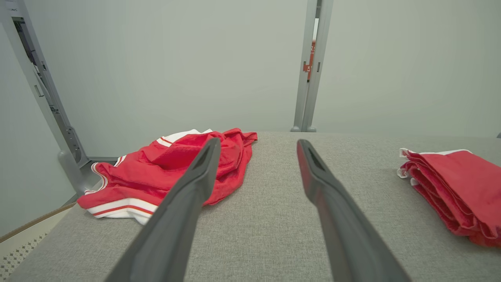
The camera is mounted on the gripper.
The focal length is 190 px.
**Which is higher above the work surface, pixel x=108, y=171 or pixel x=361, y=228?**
Pixel x=361, y=228.

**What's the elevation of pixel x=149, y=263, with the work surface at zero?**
16.1 cm.

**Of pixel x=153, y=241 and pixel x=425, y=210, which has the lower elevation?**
Pixel x=425, y=210.

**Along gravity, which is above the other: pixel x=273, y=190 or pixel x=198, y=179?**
Pixel x=198, y=179.

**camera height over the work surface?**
21.8 cm.

